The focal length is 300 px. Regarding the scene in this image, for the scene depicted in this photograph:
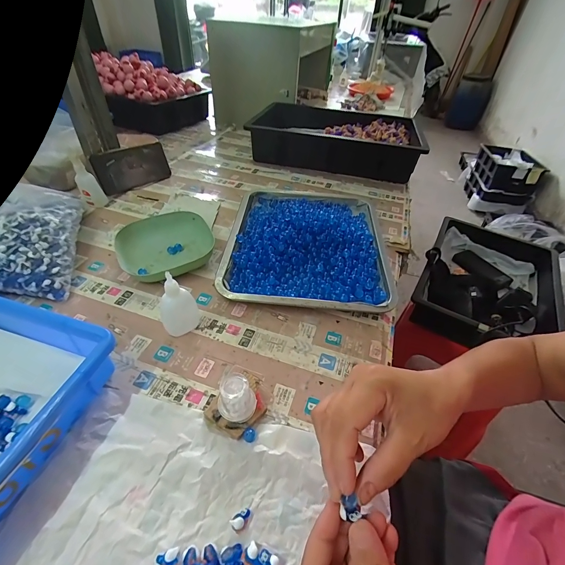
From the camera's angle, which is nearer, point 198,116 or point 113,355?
point 113,355

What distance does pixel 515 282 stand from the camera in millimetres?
872

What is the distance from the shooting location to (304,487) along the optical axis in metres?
0.270

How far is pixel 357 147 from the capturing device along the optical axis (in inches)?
27.49

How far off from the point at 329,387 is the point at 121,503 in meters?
0.223

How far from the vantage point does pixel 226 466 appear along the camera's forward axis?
0.914 ft

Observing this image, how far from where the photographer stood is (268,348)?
1.237 ft

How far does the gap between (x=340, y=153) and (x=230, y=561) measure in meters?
0.749

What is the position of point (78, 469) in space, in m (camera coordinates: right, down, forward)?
(-0.186, 0.171, 0.273)

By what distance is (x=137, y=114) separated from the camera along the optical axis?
2.946 ft

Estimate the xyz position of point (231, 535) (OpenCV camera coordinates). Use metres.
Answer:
(-0.042, 0.209, 0.247)

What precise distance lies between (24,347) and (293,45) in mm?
901

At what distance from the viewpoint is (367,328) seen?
0.404 m

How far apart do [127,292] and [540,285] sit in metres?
1.025

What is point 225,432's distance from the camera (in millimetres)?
301

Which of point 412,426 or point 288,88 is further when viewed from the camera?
point 288,88

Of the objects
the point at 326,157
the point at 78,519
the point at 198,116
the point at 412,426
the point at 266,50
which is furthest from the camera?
the point at 198,116

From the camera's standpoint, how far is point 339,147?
28.08 inches

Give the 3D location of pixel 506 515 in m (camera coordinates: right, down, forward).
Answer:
(0.243, 0.253, 0.324)

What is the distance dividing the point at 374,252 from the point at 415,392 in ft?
0.971

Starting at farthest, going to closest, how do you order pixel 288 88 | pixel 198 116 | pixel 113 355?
pixel 198 116, pixel 288 88, pixel 113 355

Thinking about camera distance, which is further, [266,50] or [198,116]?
[198,116]

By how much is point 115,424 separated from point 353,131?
2.740ft
